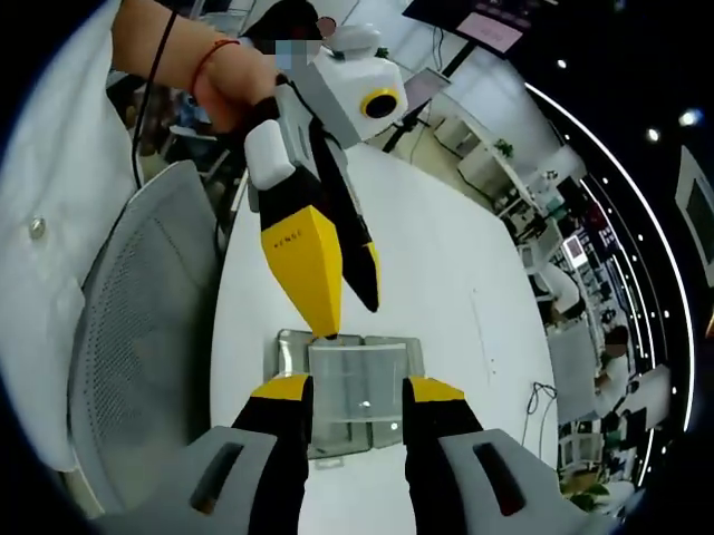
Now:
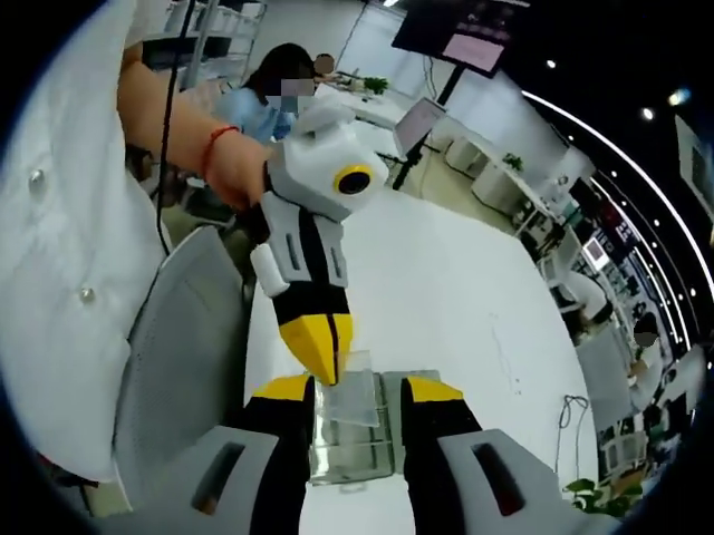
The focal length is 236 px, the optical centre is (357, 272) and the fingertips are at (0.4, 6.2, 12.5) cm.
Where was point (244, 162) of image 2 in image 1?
[253, 67]
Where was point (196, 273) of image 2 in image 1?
[169, 212]
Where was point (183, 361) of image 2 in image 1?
[146, 314]
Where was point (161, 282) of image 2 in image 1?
[127, 219]
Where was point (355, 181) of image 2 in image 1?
[382, 104]
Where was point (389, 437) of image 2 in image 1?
[369, 409]
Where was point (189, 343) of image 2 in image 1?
[153, 293]
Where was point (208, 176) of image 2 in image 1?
[198, 85]
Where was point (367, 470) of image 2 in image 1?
[343, 444]
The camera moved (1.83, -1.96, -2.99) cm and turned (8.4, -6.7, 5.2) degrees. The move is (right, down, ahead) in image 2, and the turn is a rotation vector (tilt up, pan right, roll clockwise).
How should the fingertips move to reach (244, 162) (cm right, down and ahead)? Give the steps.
Same point in image 1: (253, 67)
Lens distortion: too large to triangulate
Estimated depth ≈ 15.9 cm
Right of the camera ≈ -9.1 cm
Down from the camera ≈ -8.9 cm
From the fingertips = (right, down, depth) - fingertips = (-9.1, -8.9, 15.9) - (0.4, 6.2, 12.5) = (-9.5, -15.1, 3.4) cm
If I closed now, would that point be between the fingertips? no
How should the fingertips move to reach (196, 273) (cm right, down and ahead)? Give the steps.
Same point in image 1: (169, 212)
Lens distortion: too large to triangulate
Estimated depth ≈ 24.6 cm
Right of the camera ≈ -20.1 cm
Down from the camera ≈ 0.1 cm
From the fingertips = (right, down, depth) - fingertips = (-20.1, 0.1, 24.6) - (0.4, 6.2, 12.5) = (-20.5, -6.1, 12.1) cm
If I closed now, would that point be between the fingertips? no
